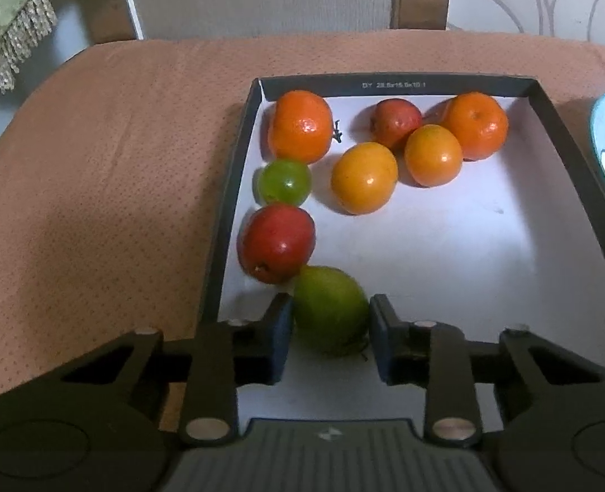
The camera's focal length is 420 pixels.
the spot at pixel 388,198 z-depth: 0.20 m
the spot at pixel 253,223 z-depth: 0.18 m
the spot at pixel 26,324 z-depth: 0.19 m
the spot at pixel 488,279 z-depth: 0.19 m
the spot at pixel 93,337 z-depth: 0.19 m
